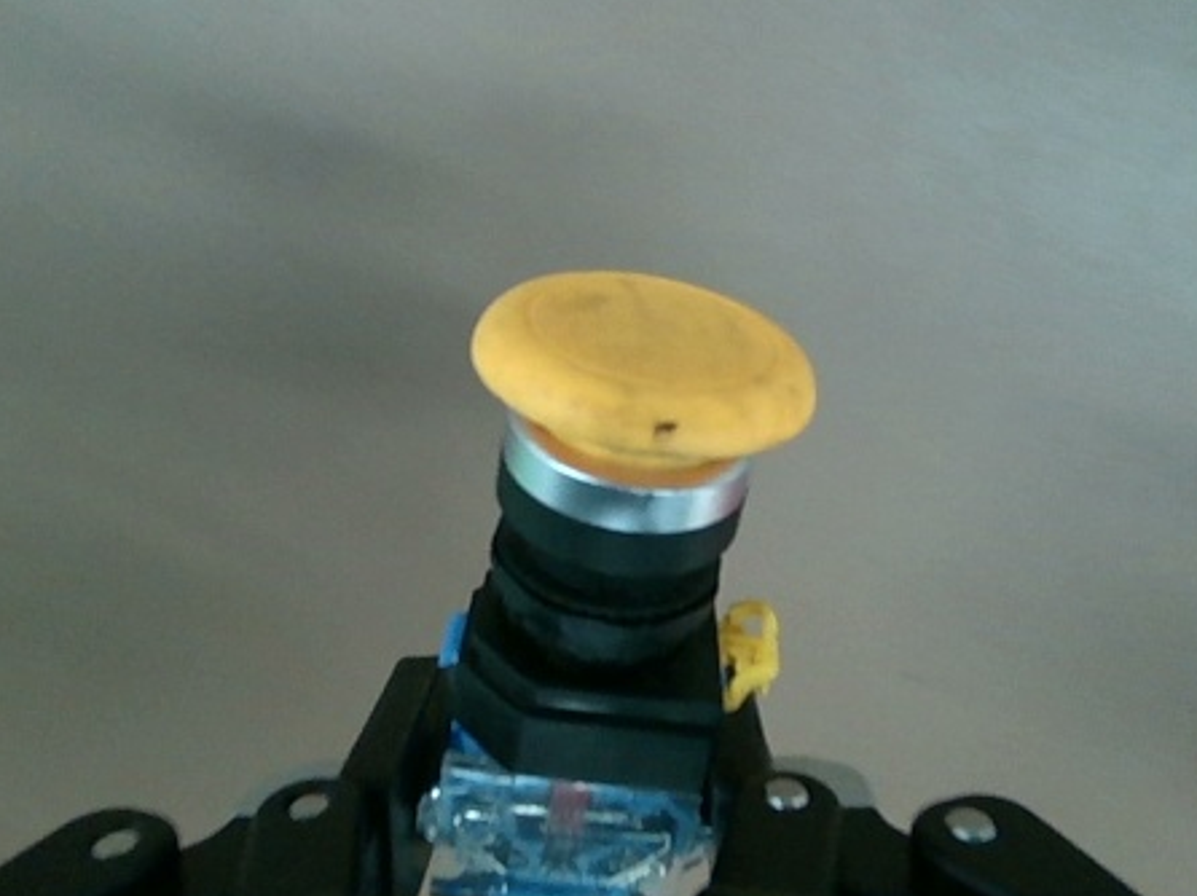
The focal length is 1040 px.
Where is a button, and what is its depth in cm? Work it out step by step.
Location: (642, 382)
Endpoints: (474, 337), (810, 421)
Size in the image = √((810 − 474)² + (421 − 337)²) = 346 px
True size ≈ 4.3 cm
Depth = focal length × true size ÷ size in the image = 1040 × 4.3 ÷ 346 = 12.9 cm
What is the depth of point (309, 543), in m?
0.380
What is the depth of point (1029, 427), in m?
0.343
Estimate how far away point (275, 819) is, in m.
0.113
